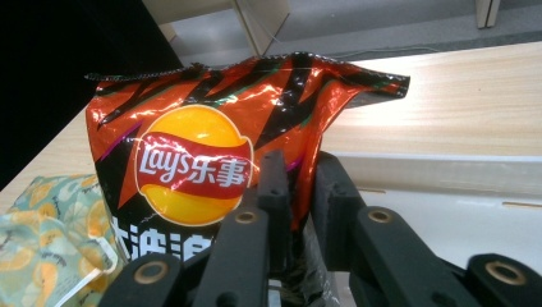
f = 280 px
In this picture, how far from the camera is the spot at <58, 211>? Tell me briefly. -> About 14.2 inches.
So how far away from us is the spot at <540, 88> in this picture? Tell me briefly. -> I'd estimate 10.1 inches.
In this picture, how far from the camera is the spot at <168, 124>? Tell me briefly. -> Depth: 4.8 inches.
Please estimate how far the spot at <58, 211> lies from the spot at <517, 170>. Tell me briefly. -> Roughly 19.0 inches in a straight line.
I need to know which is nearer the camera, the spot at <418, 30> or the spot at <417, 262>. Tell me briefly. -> The spot at <417, 262>, by the look of it.
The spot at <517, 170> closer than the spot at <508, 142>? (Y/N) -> Y.
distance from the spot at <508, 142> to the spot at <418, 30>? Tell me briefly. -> The distance is about 53.4 inches.
